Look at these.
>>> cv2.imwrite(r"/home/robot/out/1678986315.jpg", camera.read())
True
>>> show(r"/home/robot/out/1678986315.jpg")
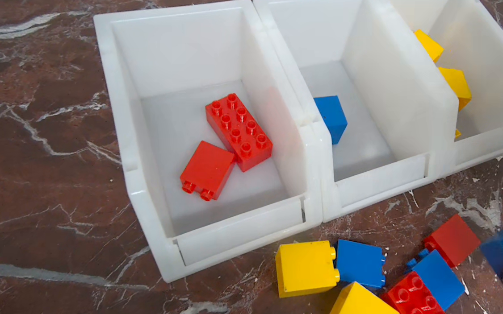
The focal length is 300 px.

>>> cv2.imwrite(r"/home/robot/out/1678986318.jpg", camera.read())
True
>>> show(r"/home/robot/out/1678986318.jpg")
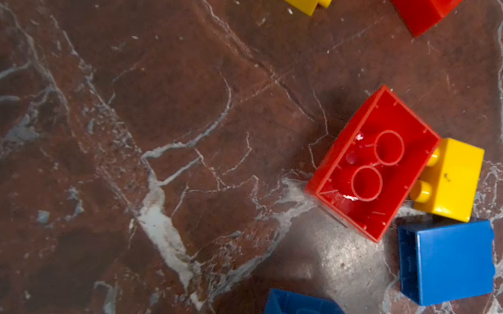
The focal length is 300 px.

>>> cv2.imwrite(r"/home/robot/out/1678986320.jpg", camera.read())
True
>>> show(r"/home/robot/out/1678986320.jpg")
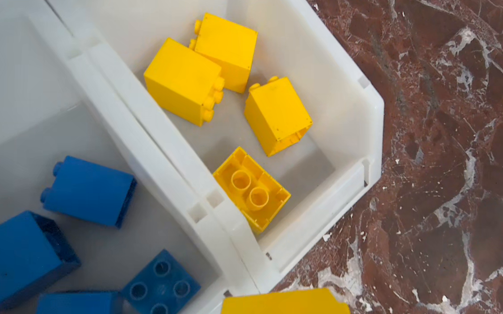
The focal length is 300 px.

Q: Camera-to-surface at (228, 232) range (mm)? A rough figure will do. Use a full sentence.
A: The distance from the camera to the surface at (228, 232) comes out to 140mm.
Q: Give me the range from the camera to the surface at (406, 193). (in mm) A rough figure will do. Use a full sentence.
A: As far as I can tell, the surface at (406, 193) is 251mm from the camera.
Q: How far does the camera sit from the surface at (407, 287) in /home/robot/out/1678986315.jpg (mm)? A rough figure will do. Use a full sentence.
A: The distance between the lens and the surface at (407, 287) in /home/robot/out/1678986315.jpg is 215mm.
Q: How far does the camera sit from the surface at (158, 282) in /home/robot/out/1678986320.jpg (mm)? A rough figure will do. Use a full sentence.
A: The distance from the camera to the surface at (158, 282) in /home/robot/out/1678986320.jpg comes out to 181mm.
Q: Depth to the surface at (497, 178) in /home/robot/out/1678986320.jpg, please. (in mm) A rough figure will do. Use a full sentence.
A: The range from the camera to the surface at (497, 178) in /home/robot/out/1678986320.jpg is 274mm.
